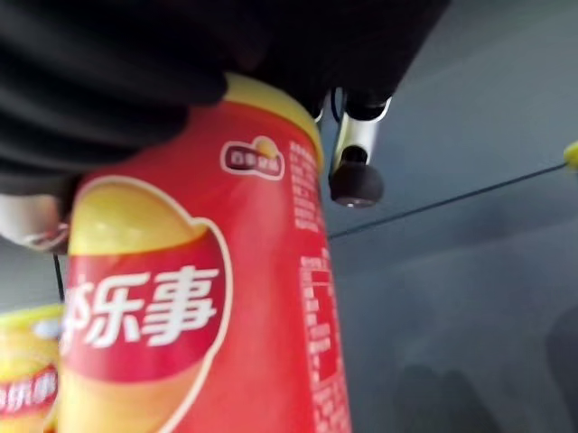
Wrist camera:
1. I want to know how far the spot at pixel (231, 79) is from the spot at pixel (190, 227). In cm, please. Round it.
3 cm
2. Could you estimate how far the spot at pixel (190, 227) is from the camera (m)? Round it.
0.06 m
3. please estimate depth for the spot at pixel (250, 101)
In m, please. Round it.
0.06 m
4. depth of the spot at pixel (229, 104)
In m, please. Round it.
0.06 m
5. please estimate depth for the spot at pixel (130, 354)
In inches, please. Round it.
2 in
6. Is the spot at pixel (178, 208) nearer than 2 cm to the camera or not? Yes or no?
no
